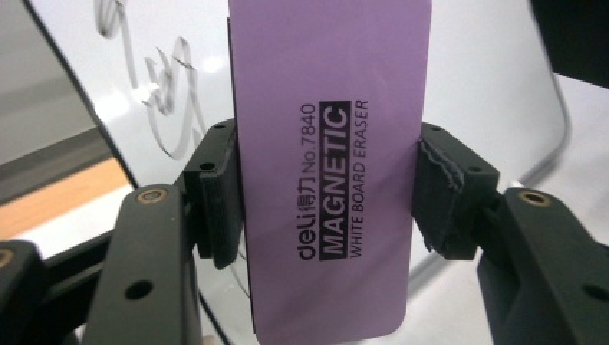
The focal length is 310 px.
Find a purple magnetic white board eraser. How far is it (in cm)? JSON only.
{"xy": [331, 55], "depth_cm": 9.0}
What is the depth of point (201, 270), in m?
0.185
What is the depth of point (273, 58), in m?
0.089
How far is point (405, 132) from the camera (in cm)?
9.7
